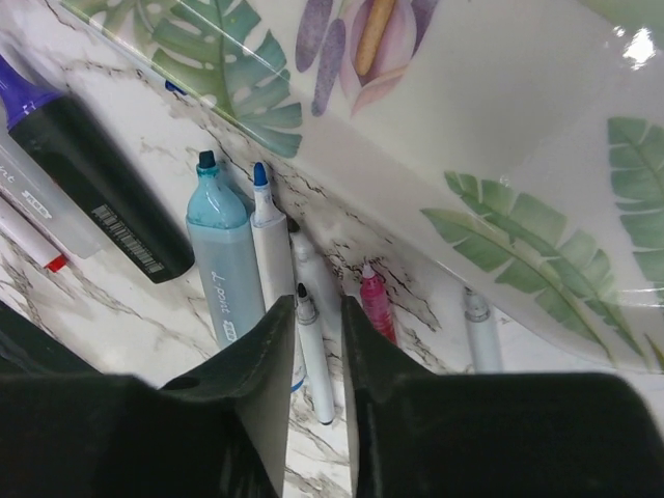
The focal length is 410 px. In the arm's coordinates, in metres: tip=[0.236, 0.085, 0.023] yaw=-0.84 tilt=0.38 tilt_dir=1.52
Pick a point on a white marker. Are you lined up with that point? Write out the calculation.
White marker: pixel (307, 316)
Where the gripper would land: (325, 288)
Offset right in the image ≈ -0.006 m
Offset up in the image ≈ -0.012 m
Image right, in the arm's axes = (cos(yaw), sin(yaw)) = (cos(-0.84), sin(-0.84)) = (0.667, -0.745)
Image up, in the arm's axes = (-sin(yaw), cos(yaw)) = (0.745, 0.667)
Move = offset right × image right + offset up × image up = -0.006 × (0.667, -0.745) + (-0.012) × (0.745, 0.667) = (-0.013, -0.004) m
Target = tip + move = (0.236, 0.085) + (-0.013, -0.004) = (0.223, 0.081) m
Length of the move = √((-0.013)² + (-0.004)²) = 0.014 m
Lined up (within 0.02 m)? 0.014 < 0.02, so yes
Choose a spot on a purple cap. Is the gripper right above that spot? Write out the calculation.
Purple cap: pixel (24, 98)
Where the gripper would land: (325, 288)
Offset right in the image ≈ -0.097 m
Offset up in the image ≈ 0.069 m
Image right, in the arm's axes = (cos(yaw), sin(yaw)) = (cos(-0.84), sin(-0.84)) = (0.667, -0.745)
Image up, in the arm's axes = (-sin(yaw), cos(yaw)) = (0.745, 0.667)
Move = offset right × image right + offset up × image up = -0.097 × (0.667, -0.745) + 0.069 × (0.745, 0.667) = (-0.013, 0.118) m
Target = tip + move = (0.236, 0.085) + (-0.013, 0.118) = (0.223, 0.203) m
Length of the move = √((-0.013)² + 0.118²) = 0.119 m
Lined up (within 0.02 m)? 0.119 ≥ 0.02, so no
